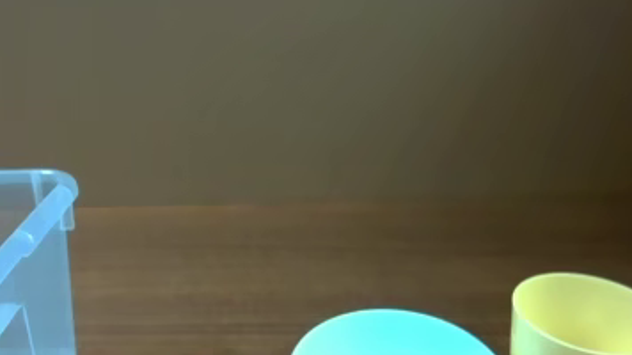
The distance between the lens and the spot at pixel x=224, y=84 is 0.59 meters.
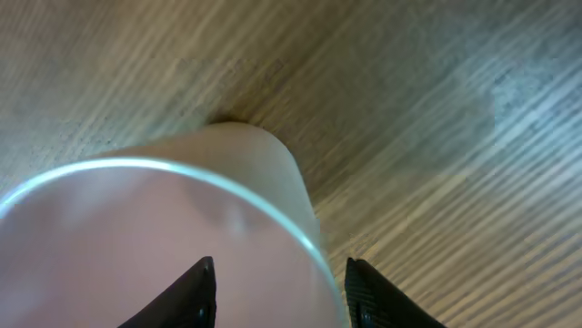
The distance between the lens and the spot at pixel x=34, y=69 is 0.13 meters.
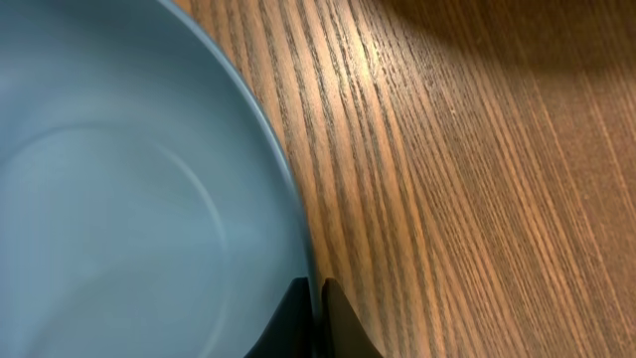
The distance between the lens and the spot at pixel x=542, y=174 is 0.12 meters.
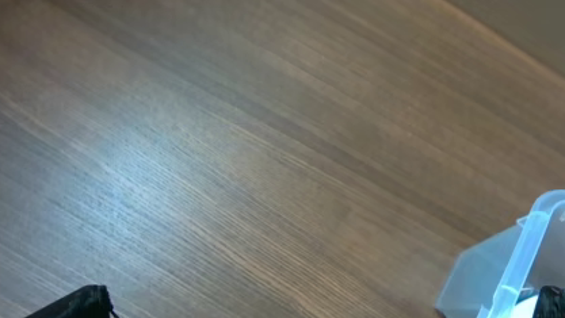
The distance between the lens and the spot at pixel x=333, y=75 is 0.44 meters.
